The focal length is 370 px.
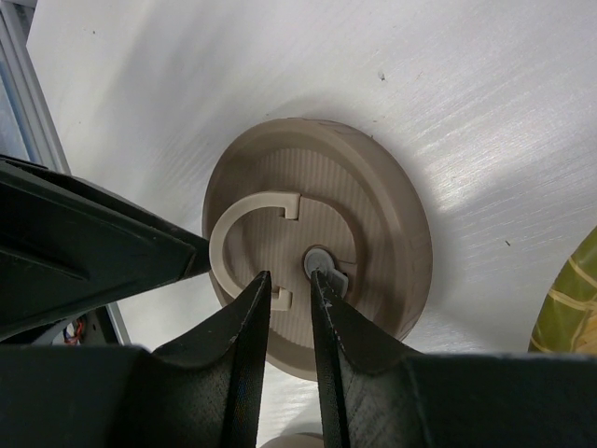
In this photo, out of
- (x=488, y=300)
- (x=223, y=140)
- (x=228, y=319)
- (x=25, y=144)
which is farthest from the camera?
(x=25, y=144)

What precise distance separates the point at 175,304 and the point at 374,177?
0.636 ft

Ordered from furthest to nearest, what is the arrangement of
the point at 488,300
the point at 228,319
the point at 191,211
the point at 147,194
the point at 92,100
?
the point at 92,100
the point at 147,194
the point at 191,211
the point at 488,300
the point at 228,319

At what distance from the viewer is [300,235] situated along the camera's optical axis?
15.5cm

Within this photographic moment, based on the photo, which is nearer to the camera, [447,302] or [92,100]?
[447,302]

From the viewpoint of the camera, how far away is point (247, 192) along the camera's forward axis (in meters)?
0.177

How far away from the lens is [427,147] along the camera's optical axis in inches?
5.12

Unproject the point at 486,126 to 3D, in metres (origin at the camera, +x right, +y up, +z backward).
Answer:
(0.061, 0.032, -0.117)

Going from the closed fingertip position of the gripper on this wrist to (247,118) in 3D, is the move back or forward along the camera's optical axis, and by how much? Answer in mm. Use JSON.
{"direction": "forward", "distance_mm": 36}

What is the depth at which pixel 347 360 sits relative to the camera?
0.206ft

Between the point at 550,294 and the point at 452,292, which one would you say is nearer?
the point at 550,294

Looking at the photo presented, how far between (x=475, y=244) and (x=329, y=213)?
5.3 centimetres

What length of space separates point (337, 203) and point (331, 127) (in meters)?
0.029

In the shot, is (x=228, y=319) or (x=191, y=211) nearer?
(x=228, y=319)

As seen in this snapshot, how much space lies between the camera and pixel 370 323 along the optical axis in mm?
92

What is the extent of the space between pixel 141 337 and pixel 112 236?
21.7cm

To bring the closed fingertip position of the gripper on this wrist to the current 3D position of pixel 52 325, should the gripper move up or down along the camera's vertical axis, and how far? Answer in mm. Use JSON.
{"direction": "down", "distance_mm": 25}

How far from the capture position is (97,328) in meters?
0.340

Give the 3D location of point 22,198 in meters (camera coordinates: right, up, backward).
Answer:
(-0.094, 0.010, -0.124)

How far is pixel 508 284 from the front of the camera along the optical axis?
120 millimetres

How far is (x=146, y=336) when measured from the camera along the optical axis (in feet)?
0.999

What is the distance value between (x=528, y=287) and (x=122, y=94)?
0.274m

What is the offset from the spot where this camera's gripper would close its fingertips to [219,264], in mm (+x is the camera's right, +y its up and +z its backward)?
(-32, 3, -18)

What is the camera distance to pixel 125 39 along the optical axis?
0.813ft

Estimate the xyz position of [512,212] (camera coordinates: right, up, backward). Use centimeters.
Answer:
(6.9, 0.5, -11.6)

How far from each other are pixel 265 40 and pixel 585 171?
13.7 centimetres

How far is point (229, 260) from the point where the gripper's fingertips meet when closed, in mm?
47
